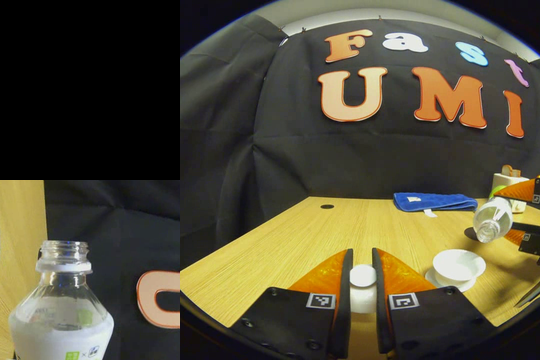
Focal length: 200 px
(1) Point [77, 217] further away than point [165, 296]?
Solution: yes
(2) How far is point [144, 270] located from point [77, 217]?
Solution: Best guess: 37.6 centimeters.
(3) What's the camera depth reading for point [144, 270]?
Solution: Roughly 71.0 centimeters from the viewpoint.
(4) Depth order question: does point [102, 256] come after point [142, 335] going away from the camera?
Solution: yes
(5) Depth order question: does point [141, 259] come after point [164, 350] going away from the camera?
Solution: yes
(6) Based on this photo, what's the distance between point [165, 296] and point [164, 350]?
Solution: I get 22.1 centimeters.
